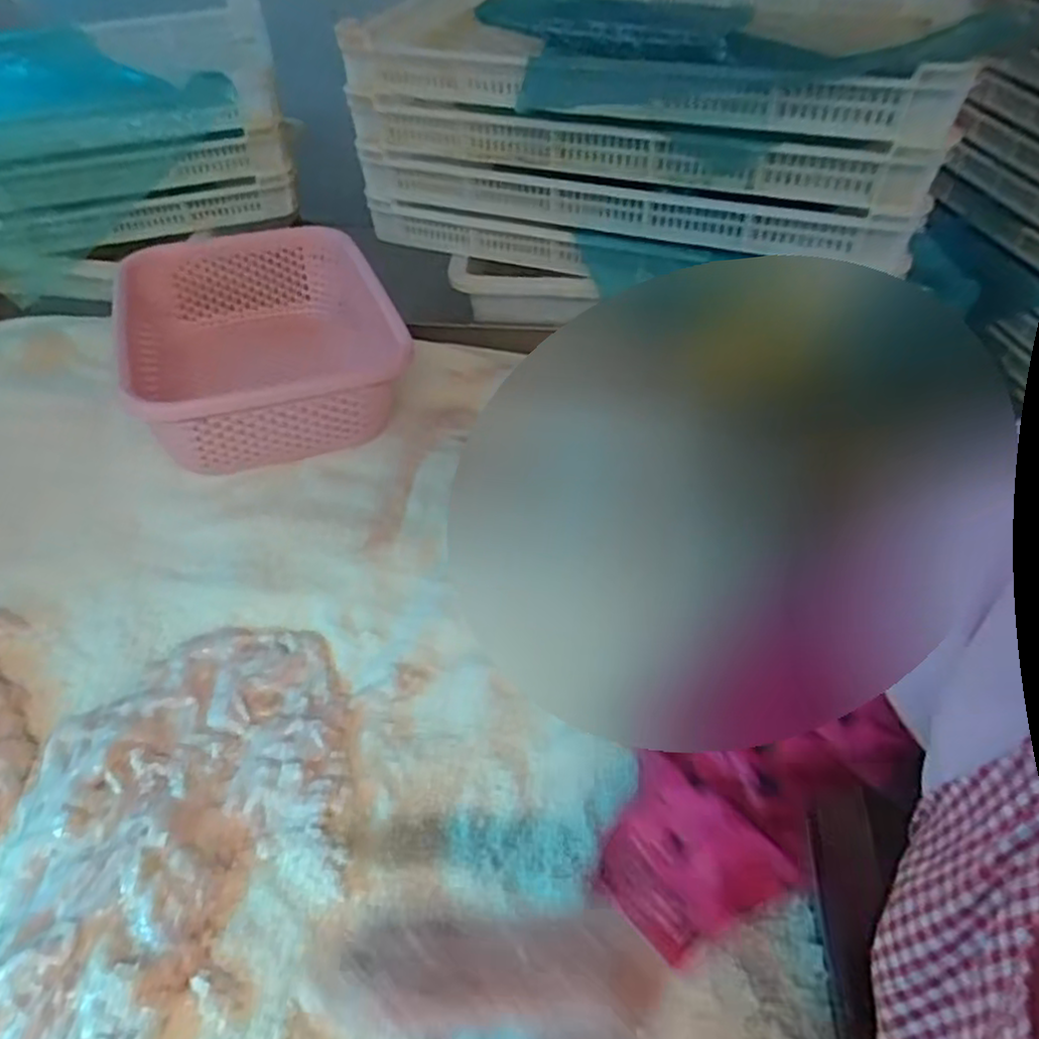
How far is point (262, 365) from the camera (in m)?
0.685
